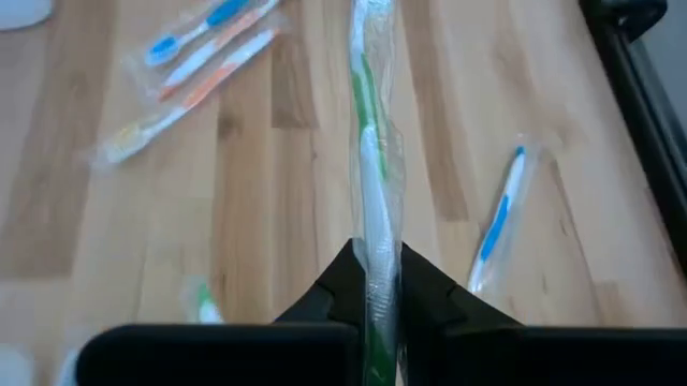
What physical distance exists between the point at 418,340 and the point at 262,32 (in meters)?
0.320

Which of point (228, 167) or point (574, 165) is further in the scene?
point (574, 165)

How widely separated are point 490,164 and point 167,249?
10.76 inches

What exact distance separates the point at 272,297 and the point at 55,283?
14.0cm

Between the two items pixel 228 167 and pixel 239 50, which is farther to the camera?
pixel 239 50

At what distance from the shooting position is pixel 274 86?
0.304 metres

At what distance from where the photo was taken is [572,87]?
0.364 m

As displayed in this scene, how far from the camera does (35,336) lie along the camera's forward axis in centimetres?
21.4

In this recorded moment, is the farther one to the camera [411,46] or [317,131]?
[411,46]

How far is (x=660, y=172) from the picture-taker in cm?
32.9

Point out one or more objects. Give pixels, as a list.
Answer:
- green-and-white wrapped toothbrush (369,161)

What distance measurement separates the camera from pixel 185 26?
310 millimetres

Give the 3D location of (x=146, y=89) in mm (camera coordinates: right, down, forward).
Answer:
(-161, -85, 283)

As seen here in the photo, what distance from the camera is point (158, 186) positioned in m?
0.258

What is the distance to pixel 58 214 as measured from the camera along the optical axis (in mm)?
240

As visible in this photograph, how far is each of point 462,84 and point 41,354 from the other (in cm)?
38.7

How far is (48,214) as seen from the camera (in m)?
0.239

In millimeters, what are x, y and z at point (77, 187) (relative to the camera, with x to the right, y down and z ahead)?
(-191, -5, 249)
